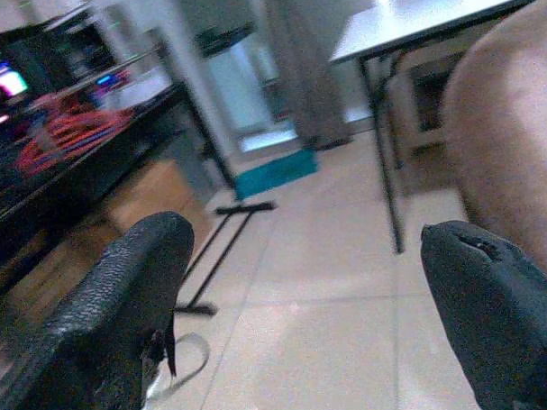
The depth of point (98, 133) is 1148 mm.
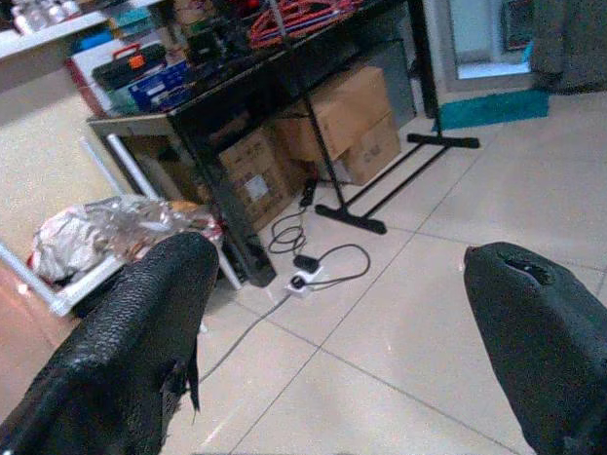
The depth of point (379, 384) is 969 mm.
